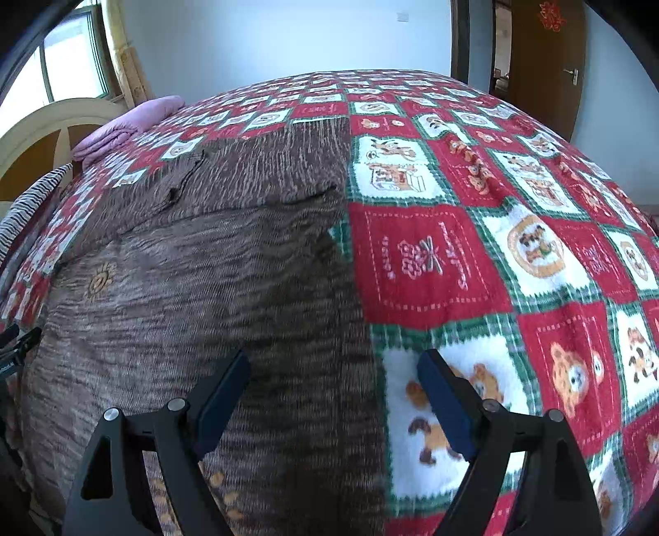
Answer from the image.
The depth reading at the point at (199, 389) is eight centimetres.
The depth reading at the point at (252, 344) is twelve centimetres.
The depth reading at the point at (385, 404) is ten centimetres.
